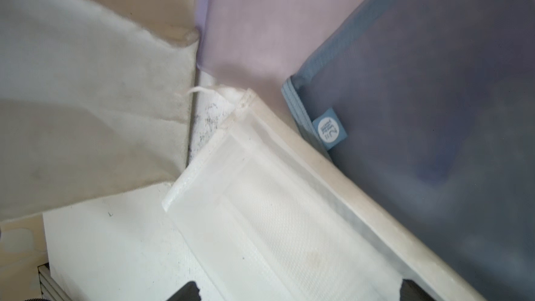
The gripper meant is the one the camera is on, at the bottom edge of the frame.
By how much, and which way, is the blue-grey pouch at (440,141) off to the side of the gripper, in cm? 8.3 centimeters right
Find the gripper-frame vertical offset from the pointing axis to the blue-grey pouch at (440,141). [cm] 5.3 centimeters up
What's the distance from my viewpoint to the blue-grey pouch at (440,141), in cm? 11.7 centimeters
